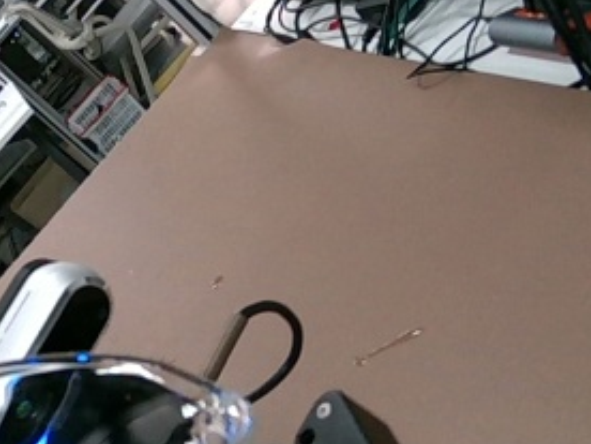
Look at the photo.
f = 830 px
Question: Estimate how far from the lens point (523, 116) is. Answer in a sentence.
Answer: Point (523, 116) sits 72.9 cm from the camera.

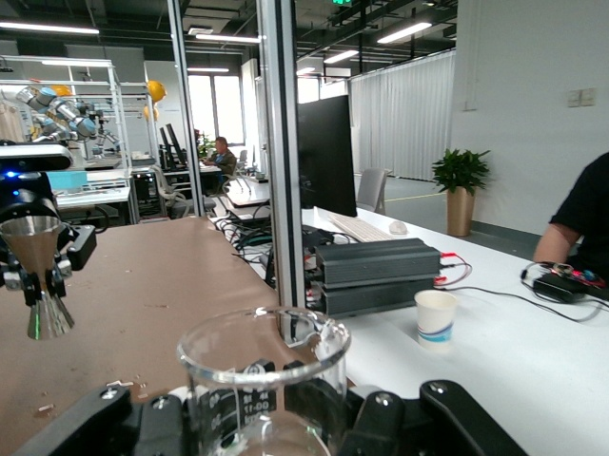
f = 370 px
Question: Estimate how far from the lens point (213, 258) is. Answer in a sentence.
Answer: Point (213, 258) sits 110.6 cm from the camera.

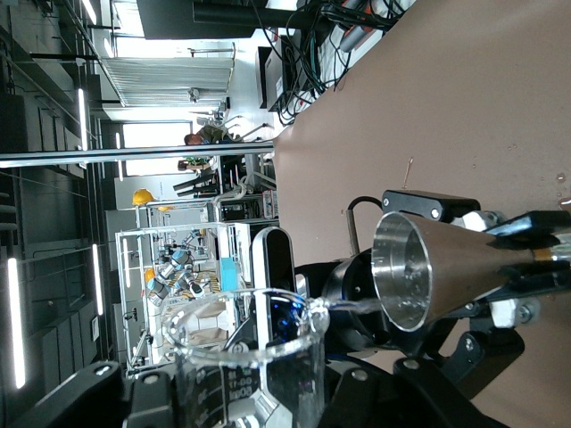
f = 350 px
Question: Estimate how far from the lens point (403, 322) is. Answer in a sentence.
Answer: Point (403, 322) sits 14.6 cm from the camera.

